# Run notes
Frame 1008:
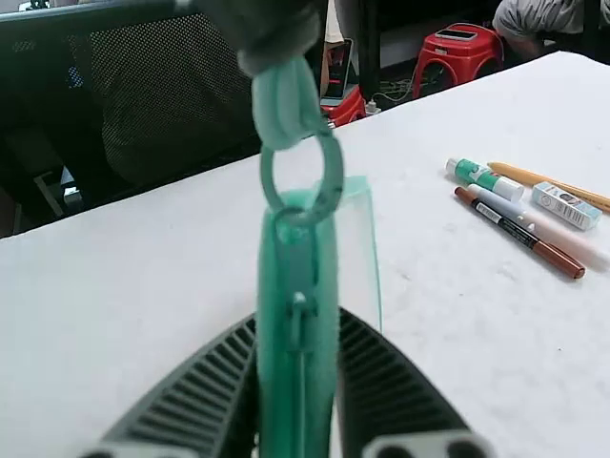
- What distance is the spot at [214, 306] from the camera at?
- 34.7 cm
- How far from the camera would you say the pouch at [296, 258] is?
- 9.6 cm
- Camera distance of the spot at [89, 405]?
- 30.3 cm
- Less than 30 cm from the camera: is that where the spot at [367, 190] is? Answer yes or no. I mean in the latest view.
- no
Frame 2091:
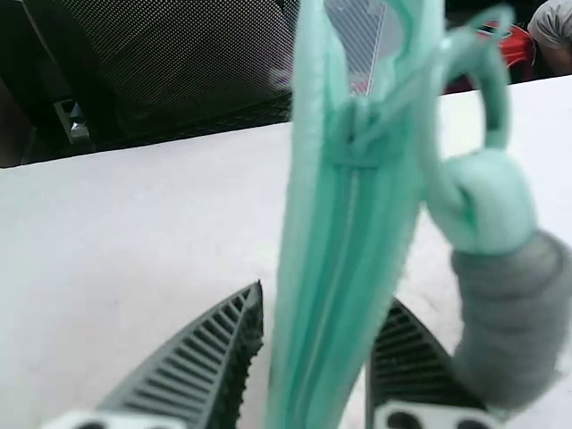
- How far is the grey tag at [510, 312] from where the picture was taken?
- 7.2 cm
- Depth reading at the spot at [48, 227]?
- 34.9 cm
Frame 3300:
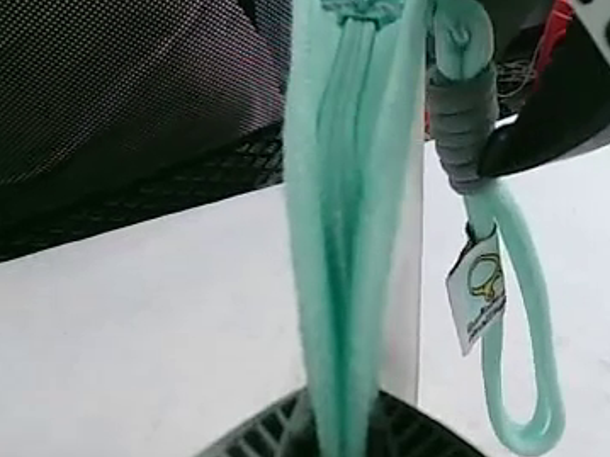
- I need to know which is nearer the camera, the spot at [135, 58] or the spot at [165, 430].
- the spot at [165, 430]
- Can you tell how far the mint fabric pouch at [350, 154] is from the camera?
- 13.8 cm
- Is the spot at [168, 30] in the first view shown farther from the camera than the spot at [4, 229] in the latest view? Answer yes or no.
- no
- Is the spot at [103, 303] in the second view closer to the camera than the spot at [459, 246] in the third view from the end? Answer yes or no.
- yes
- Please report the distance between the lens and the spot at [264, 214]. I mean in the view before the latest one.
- 33.8 cm
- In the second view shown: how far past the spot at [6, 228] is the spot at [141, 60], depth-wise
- 22.1 cm
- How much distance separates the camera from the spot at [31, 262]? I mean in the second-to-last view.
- 32.1 cm
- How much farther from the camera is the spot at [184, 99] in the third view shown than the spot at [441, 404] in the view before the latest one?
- 60.4 cm
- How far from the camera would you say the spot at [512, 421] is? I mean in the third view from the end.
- 24.0 cm
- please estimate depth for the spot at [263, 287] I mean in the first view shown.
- 9.8 cm
